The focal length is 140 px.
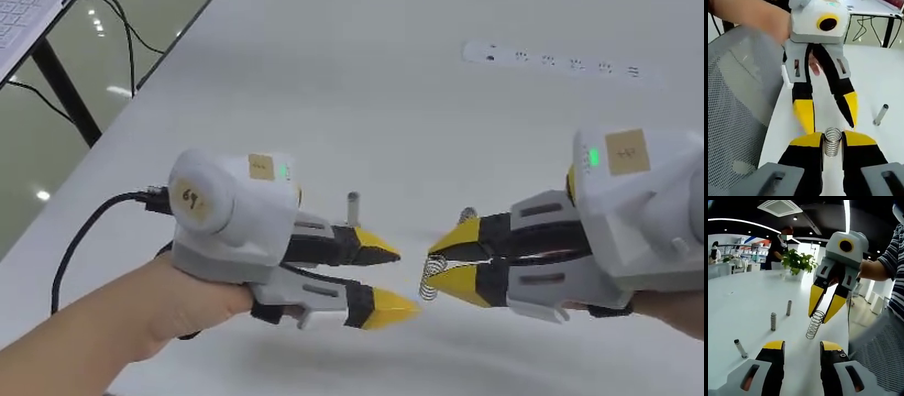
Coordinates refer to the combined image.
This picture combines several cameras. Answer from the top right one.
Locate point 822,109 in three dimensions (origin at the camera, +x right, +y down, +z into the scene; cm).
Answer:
(3.6, 2.4, 29.6)

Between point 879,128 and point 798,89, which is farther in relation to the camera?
point 879,128

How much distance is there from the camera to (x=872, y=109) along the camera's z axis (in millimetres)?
281

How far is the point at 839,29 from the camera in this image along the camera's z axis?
155 millimetres

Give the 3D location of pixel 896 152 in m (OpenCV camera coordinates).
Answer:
(0.163, 0.114, 0.205)

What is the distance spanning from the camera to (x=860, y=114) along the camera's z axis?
0.278 m

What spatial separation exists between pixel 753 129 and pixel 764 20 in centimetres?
21.8

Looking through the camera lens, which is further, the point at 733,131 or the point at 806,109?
the point at 733,131

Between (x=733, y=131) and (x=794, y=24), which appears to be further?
(x=733, y=131)

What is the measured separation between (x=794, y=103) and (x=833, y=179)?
143 mm

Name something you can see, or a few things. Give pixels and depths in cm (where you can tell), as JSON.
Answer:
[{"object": "mesh chair", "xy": [714, 114]}, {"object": "bare pin", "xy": [879, 114], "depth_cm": 22.8}, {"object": "spring", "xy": [833, 136], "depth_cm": 12.2}]

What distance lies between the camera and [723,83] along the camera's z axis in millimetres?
234

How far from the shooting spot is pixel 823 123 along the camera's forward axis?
27.2cm

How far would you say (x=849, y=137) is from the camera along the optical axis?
0.330 ft

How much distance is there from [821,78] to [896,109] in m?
0.209

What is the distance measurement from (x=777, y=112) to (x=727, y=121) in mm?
112

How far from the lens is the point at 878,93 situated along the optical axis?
31.1 centimetres

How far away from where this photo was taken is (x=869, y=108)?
0.285m
